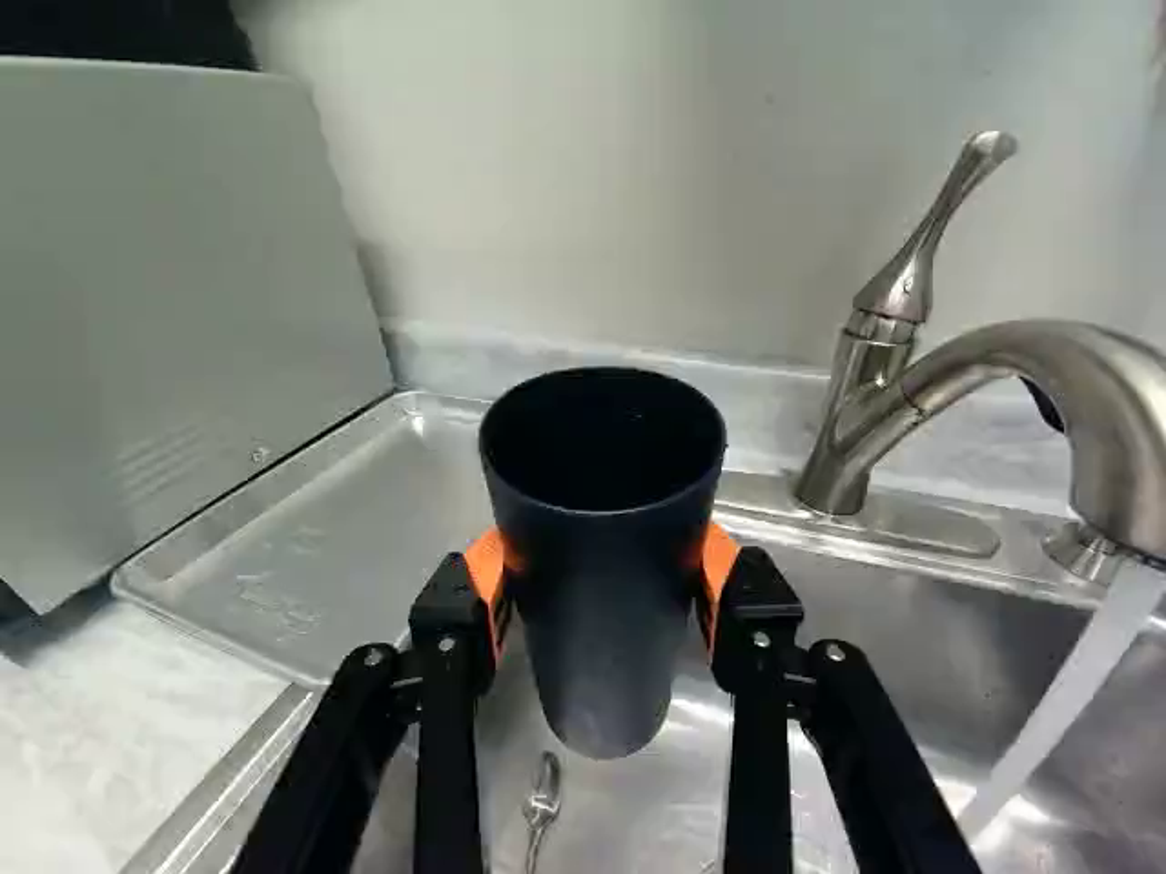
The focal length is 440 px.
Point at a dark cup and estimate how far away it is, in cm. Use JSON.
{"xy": [602, 456], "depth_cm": 19.2}
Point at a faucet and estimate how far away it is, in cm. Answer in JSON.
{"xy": [1099, 377], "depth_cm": 14.3}
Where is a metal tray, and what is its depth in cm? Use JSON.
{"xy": [305, 565], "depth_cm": 33.7}
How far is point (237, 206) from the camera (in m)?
0.330
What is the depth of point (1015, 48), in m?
0.276
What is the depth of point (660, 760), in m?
0.407
